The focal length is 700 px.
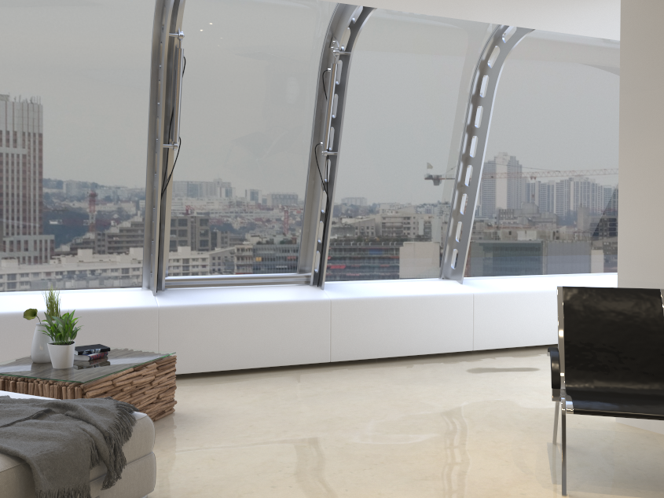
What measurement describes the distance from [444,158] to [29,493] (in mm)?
5151

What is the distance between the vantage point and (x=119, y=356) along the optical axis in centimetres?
476

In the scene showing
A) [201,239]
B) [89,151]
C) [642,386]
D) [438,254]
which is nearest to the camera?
[642,386]

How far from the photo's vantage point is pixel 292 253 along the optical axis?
263 inches

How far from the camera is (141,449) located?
3318 millimetres

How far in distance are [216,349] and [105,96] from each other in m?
2.29

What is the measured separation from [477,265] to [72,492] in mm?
5440

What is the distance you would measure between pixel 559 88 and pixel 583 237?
70.9 inches

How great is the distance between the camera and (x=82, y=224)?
5876mm

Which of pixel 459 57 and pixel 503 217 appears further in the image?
pixel 503 217

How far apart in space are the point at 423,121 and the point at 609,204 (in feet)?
8.81

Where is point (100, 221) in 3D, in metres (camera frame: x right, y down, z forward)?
(-1.96, -0.23, 5.93)

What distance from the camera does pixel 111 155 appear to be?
19.0 feet

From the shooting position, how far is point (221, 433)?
446cm

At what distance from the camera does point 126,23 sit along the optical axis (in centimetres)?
544

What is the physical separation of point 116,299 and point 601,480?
12.9ft

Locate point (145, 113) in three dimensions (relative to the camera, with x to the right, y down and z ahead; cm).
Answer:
(-155, -113, 577)

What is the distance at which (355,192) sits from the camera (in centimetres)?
671

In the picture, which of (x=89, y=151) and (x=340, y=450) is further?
(x=89, y=151)

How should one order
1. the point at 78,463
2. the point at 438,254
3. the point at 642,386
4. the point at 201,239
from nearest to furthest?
the point at 78,463 < the point at 642,386 < the point at 201,239 < the point at 438,254

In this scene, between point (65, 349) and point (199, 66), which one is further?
point (199, 66)

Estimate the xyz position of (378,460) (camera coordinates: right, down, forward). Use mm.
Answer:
(262, 1193, 3961)

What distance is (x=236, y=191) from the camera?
6271mm
